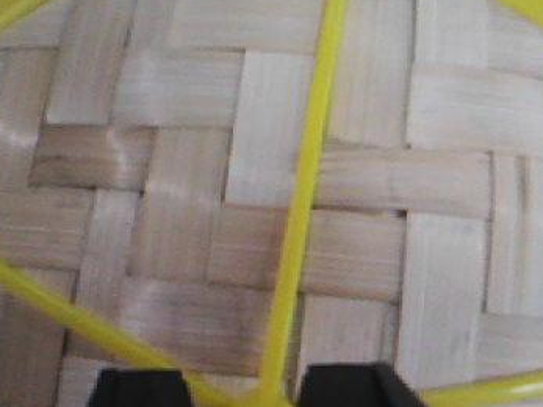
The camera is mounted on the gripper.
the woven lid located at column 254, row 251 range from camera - 147 mm
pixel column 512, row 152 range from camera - 157 mm
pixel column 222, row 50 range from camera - 157 mm
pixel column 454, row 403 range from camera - 147 mm
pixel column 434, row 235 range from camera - 151 mm
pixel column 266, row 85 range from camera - 155 mm
